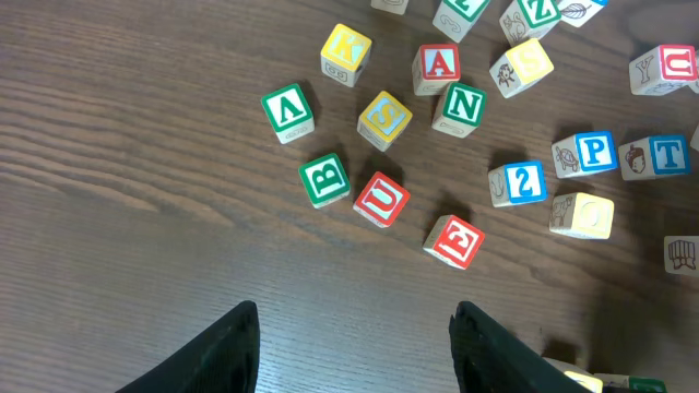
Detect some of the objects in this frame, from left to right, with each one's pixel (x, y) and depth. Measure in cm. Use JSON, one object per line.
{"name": "wooden alphabet block", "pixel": [287, 110], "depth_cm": 26.0}
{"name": "wooden alphabet block", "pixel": [324, 179], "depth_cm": 25.5}
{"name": "wooden alphabet block", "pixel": [345, 54], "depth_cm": 26.7}
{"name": "wooden alphabet block", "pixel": [382, 200], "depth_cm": 25.6}
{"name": "wooden alphabet block", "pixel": [386, 118], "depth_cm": 26.3}
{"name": "wooden alphabet block", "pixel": [434, 67], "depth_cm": 27.0}
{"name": "wooden alphabet block", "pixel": [452, 240], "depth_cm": 25.5}
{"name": "wooden alphabet block", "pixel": [459, 111], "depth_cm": 26.6}
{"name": "wooden alphabet block", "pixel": [519, 183], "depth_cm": 26.3}
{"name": "wooden alphabet block", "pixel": [524, 64], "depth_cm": 27.4}
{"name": "wooden alphabet block", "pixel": [579, 215], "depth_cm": 26.2}
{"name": "wooden alphabet block", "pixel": [591, 153], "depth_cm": 26.8}
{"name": "wooden alphabet block", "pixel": [652, 157], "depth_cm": 27.1}
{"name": "wooden alphabet block", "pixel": [665, 69], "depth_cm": 28.0}

